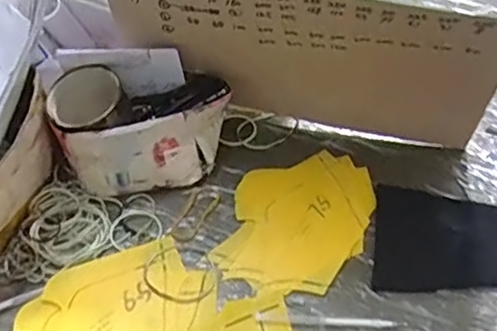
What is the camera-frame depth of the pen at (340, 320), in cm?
44.0
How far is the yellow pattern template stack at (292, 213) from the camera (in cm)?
50.5
